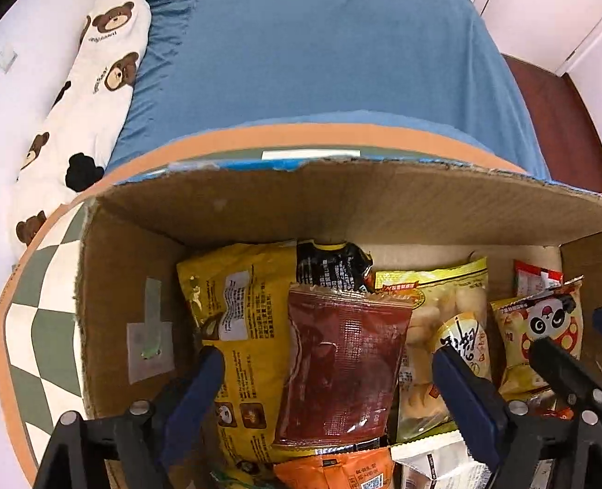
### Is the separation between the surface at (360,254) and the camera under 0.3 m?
Yes

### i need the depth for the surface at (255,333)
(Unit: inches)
5.1 in

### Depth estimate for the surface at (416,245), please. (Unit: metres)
0.165 m

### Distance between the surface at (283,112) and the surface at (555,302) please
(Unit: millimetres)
571 mm

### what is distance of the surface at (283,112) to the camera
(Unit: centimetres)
55.7 cm

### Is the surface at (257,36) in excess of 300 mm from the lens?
Yes

